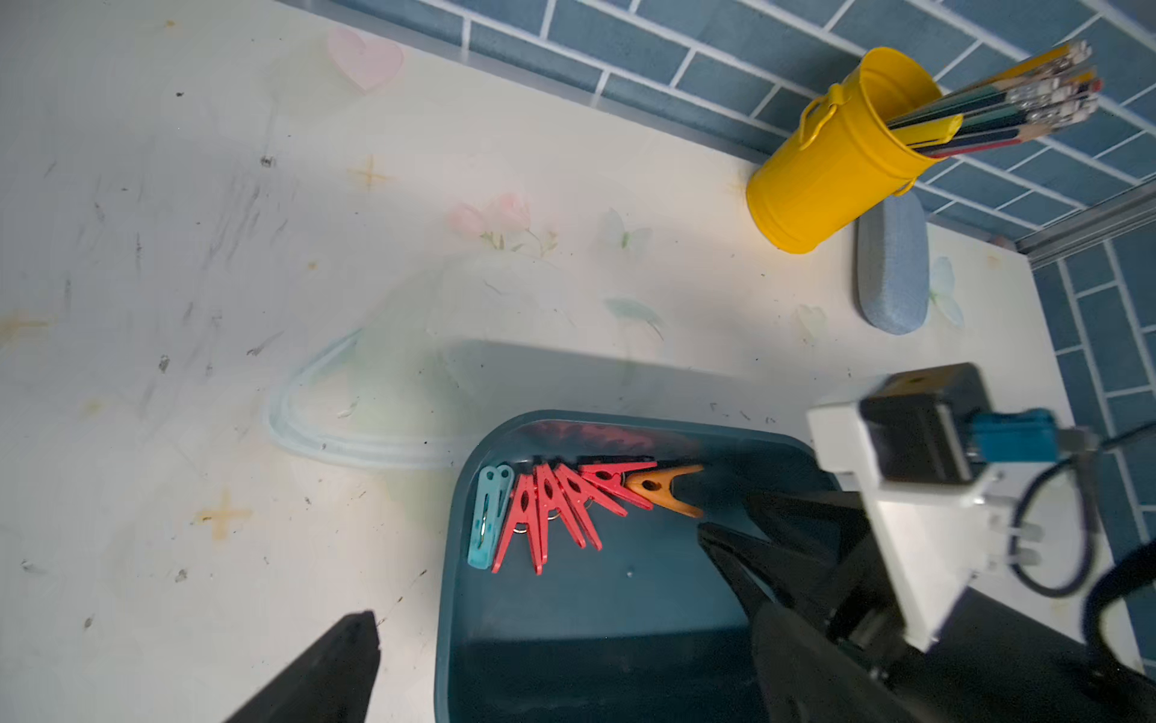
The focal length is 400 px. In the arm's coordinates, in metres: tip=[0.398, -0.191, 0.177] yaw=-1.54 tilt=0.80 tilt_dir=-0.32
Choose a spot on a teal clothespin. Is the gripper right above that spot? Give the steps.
Teal clothespin: at (495, 478)
Where the gripper would land: (481, 551)
Gap right in the picture: about 0.005 m
Gap up in the picture: about 0.037 m
Picture right, in the arm's axes = (cos(yaw), sin(yaw)) = (cos(-1.54), sin(-1.54)) = (0.031, -1.000)
Picture up, in the arm's axes = (-sin(yaw), cos(yaw)) = (1.000, 0.031)
Move = gap right * picture right + gap up * picture up = 0.005 * (0.031, -1.000) + 0.037 * (1.000, 0.031) = (0.037, -0.004) m
New position = tip + move = (0.398, -0.191) + (0.037, -0.004) = (0.435, -0.195) m
Length of the move = sqrt(0.037^2 + (-0.004)^2) = 0.037 m
Lined up (within 0.02 m)? 0.037 >= 0.02, so no
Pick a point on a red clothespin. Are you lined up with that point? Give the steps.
Red clothespin: at (524, 505)
Where the gripper would land: (481, 551)
Gap right in the picture: about 0.025 m
Gap up in the picture: about 0.022 m
Picture right, in the arm's axes = (cos(yaw), sin(yaw)) = (cos(-1.54), sin(-1.54)) = (0.031, -1.000)
Picture up, in the arm's axes = (-sin(yaw), cos(yaw)) = (1.000, 0.031)
Move = gap right * picture right + gap up * picture up = 0.025 * (0.031, -1.000) + 0.022 * (1.000, 0.031) = (0.023, -0.024) m
New position = tip + move = (0.398, -0.191) + (0.023, -0.024) = (0.421, -0.215) m
Length of the move = sqrt(0.023^2 + (-0.024)^2) = 0.033 m
Lined up (within 0.02 m)? 0.033 >= 0.02, so no
